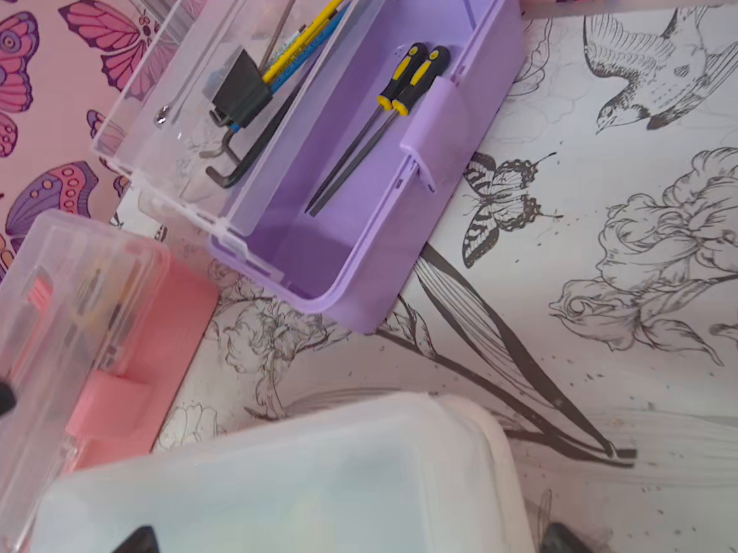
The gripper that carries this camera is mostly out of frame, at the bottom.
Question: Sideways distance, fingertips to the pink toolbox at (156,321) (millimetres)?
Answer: left by 170 millimetres

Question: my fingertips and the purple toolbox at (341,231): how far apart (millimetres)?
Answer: 311 millimetres

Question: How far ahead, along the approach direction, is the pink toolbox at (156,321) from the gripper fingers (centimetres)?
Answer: 26.8 centimetres

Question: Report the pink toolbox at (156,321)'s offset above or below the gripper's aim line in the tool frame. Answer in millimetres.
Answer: down by 91 millimetres

